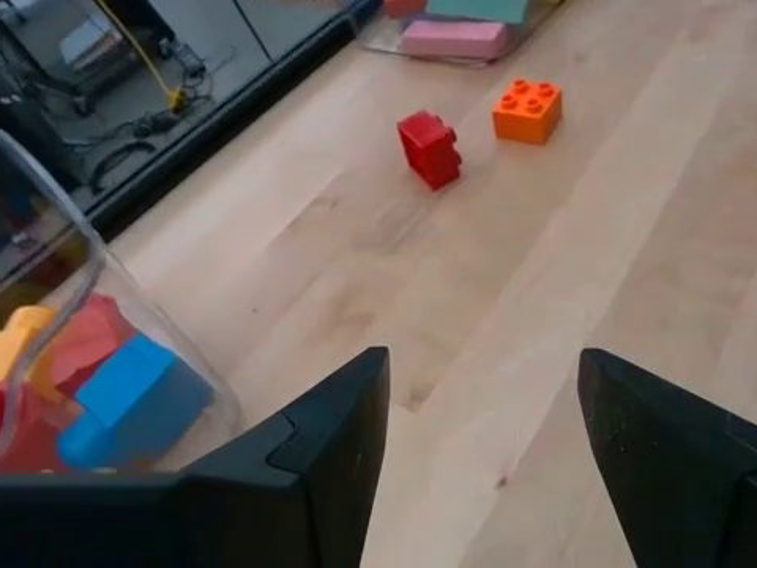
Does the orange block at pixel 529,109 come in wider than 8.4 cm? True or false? false
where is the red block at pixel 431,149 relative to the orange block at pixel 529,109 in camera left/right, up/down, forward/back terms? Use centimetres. 5.6 cm left, 2.6 cm down, 1.2 cm back
